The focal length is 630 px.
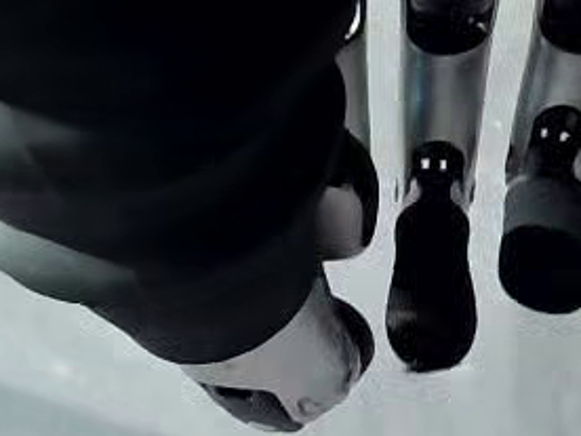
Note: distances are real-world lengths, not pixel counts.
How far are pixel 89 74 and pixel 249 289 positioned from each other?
2.8 cm

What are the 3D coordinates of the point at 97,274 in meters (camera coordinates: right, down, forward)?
(-0.018, 0.006, 0.062)

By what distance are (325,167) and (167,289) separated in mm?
21

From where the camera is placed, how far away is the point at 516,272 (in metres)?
0.110

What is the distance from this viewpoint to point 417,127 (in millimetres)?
132

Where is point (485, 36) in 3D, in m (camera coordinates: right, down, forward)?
(0.037, -0.034, 0.122)

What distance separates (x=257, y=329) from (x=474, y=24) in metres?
0.074

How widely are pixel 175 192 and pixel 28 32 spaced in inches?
0.63

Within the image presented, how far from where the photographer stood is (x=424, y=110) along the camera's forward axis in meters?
0.130

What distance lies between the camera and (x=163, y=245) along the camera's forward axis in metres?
0.059

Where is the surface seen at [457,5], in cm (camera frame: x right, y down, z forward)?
(2.8, -3.5, 10.9)

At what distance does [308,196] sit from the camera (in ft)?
0.216

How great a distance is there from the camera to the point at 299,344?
0.079 m

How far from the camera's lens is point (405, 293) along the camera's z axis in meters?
0.111

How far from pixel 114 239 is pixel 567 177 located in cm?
9.0

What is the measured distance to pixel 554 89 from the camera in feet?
0.391

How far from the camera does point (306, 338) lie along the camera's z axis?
79 millimetres
